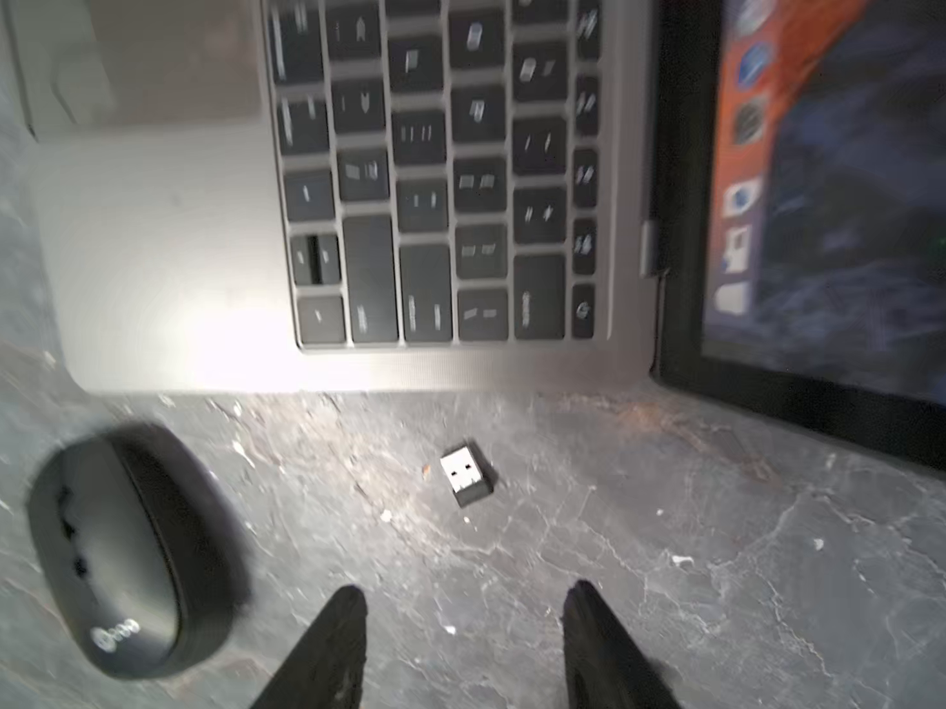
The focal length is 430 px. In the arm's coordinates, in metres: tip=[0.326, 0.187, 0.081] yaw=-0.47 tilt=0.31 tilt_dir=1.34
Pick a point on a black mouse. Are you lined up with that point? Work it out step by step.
Black mouse: at (131, 557)
Where the gripper would land: (479, 489)
Error right in the image: about -0.130 m
Error up in the image: about -0.023 m
Image right, in the arm's axes = (cos(yaw), sin(yaw)) = (cos(-0.47), sin(-0.47)) = (0.892, -0.453)
Image up, in the arm's axes = (-sin(yaw), cos(yaw)) = (0.453, 0.892)
Move = error right * image right + error up * image up = -0.130 * (0.892, -0.453) + (-0.023) * (0.453, 0.892) = (-0.126, 0.038) m
Goal = tip + move = (0.326, 0.187) + (-0.126, 0.038) = (0.200, 0.225) m
Distance to move = sqrt((-0.126)^2 + 0.038^2) = 0.132 m
Lined up (within 0.02 m)? 0.132 >= 0.02, so no
